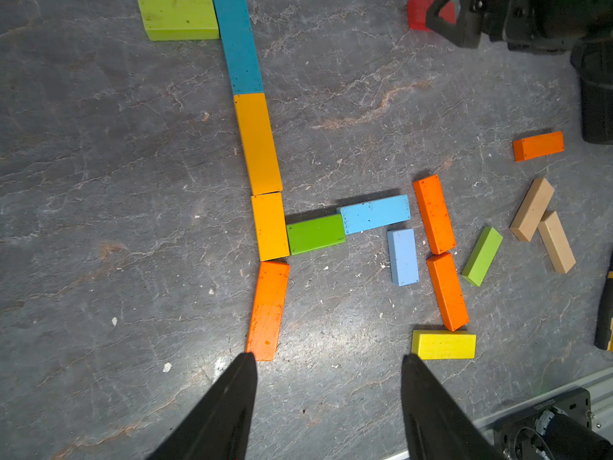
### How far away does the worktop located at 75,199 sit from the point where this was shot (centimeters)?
22.9 centimeters.

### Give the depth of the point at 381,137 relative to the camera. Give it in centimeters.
The camera is 29.7 centimeters from the point at 381,137.

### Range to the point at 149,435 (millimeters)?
Somewhere near 246 millimeters.

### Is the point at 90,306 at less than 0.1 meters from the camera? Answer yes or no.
no

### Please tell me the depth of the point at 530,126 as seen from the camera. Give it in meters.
Roughly 0.358 meters from the viewpoint.

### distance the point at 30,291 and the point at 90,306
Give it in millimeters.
Roughly 41 millimeters in a straight line.

